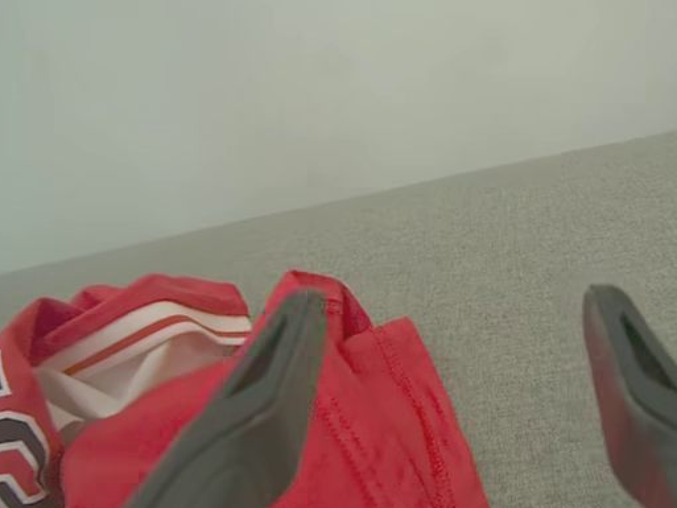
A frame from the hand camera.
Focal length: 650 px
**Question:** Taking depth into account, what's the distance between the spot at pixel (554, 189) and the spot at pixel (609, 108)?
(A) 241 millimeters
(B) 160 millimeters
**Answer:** (A)

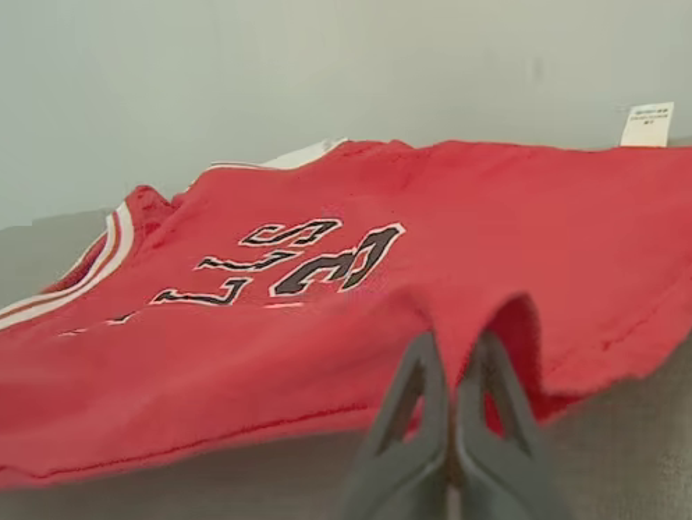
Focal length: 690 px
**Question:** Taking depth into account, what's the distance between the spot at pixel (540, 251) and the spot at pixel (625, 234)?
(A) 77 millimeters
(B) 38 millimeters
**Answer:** (B)

